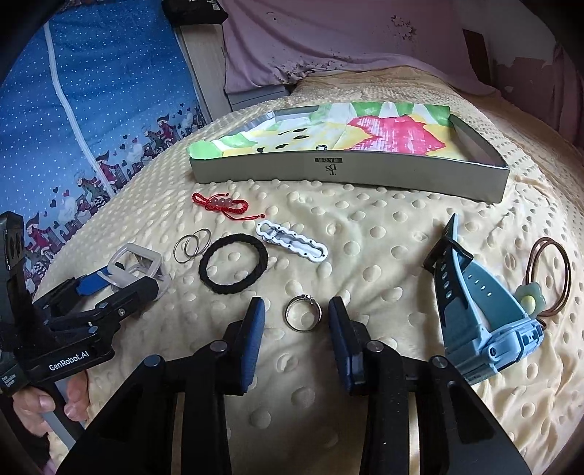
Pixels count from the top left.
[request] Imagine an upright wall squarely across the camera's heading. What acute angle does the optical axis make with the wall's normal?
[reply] Approximately 42 deg.
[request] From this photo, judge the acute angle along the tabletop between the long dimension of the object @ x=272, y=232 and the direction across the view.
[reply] Approximately 40 deg.
